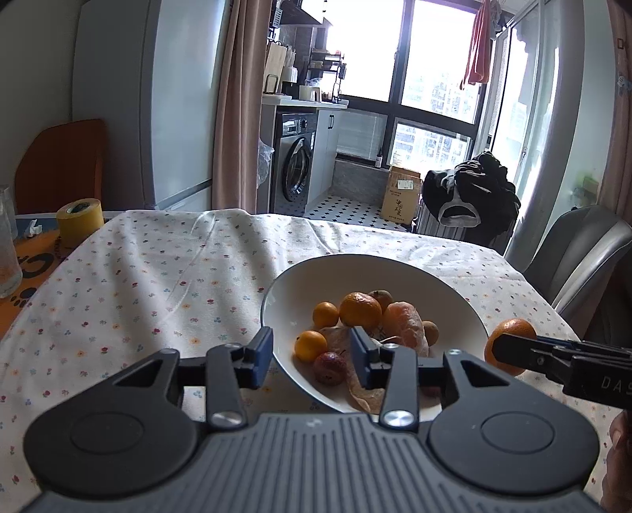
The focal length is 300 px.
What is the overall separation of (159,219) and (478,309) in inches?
18.92

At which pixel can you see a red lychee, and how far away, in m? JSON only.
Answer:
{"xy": [329, 368], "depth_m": 0.208}

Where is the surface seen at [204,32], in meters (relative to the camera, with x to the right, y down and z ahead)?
(-0.369, -0.784, 0.720)

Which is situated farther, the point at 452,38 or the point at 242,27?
the point at 452,38

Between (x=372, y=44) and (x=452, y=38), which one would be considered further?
(x=372, y=44)

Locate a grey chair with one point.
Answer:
(581,253)

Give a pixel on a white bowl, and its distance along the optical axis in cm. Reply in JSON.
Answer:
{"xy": [395, 272], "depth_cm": 31.4}

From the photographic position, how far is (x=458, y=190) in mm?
1065

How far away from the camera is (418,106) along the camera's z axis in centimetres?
224.2

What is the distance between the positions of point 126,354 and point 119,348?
0.011 meters

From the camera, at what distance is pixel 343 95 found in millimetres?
2411

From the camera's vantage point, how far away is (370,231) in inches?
18.61

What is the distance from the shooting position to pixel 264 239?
37.9 centimetres

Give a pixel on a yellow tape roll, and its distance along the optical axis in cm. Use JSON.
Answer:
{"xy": [79, 221], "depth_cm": 31.7}

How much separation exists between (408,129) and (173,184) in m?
2.229

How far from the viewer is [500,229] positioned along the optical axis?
1011mm

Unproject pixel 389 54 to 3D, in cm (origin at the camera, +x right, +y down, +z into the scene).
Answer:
(68.9, -187.7, 209.3)

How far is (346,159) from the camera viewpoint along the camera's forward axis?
8.719ft

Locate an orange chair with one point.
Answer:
[59,166]

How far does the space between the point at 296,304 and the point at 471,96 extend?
2659 mm

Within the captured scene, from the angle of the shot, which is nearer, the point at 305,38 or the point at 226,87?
the point at 226,87

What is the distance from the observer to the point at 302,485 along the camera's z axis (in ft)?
0.133

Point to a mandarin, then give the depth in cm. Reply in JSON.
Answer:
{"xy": [360, 310], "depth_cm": 24.7}
